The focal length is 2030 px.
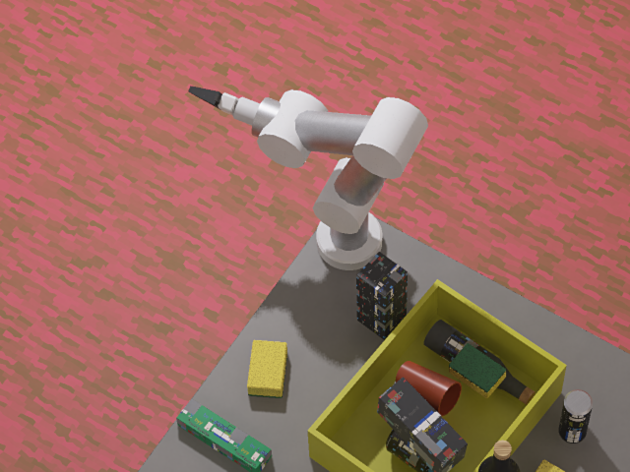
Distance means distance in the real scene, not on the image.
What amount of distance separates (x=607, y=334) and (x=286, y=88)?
1008 mm

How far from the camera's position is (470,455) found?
3.825 meters

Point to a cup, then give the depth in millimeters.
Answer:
(431, 386), 3739 millimeters

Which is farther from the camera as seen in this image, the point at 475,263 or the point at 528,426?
the point at 475,263

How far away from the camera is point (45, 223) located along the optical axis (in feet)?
15.790

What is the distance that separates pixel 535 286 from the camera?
184.80 inches

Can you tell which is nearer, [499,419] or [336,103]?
[499,419]

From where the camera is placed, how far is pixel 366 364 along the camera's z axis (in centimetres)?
379.6

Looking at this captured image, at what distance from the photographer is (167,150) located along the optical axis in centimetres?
490.6

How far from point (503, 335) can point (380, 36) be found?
140.5 cm

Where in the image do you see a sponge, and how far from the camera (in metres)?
(477, 371), 3.809 metres

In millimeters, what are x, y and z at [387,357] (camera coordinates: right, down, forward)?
(138, 231, 3857)

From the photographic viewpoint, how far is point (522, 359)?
3.868 m

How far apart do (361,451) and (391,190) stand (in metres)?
1.129

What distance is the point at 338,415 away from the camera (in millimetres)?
3802

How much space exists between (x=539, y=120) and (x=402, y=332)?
48.42 inches

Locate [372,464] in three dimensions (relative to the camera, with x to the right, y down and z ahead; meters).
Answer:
(0.108, 0.431, 3.821)

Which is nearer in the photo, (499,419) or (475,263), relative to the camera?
(499,419)

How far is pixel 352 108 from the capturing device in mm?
4952
